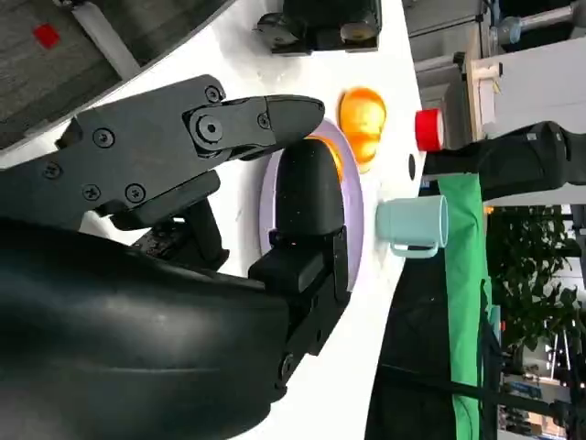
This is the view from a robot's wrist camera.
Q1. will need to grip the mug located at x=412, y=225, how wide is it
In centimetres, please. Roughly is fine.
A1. Approx. 11 cm.

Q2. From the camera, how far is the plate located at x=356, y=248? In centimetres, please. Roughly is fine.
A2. Approx. 41 cm.

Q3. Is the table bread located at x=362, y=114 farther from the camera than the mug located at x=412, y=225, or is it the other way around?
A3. The mug.

